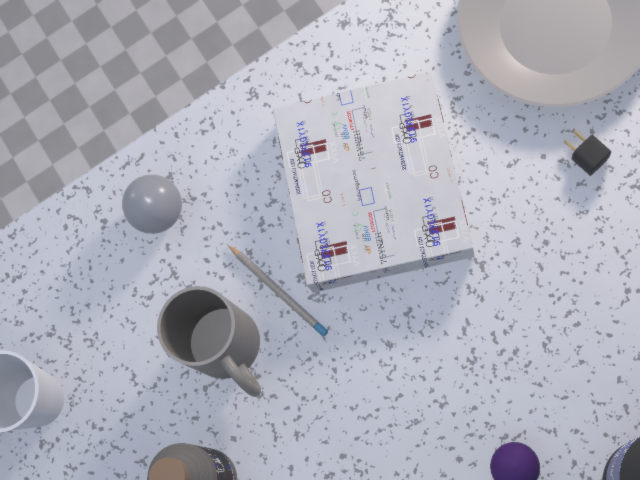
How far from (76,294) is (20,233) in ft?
0.290

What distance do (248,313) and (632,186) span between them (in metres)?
0.374

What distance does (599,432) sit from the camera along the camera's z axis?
982 mm

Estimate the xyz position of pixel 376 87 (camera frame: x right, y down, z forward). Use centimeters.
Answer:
(5.3, -14.3, 104.8)

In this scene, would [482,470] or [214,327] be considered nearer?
[482,470]

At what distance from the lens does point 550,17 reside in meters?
1.073

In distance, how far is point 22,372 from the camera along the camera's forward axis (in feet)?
3.453

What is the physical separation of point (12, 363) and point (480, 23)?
54.2 centimetres

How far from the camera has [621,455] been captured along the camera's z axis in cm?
85.4

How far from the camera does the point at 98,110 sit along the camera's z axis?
194.7 centimetres

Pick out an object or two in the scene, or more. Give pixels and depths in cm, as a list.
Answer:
- box (372, 183): 102.7 cm
- ball (514, 462): 94.6 cm

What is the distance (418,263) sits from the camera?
1016 millimetres

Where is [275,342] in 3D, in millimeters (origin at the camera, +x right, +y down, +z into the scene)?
(-42, 96, 1046)

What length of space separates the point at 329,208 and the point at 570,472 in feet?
1.040

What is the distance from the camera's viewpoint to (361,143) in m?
1.038

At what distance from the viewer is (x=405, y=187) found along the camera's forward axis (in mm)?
1022

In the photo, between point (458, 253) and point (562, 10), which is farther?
point (562, 10)
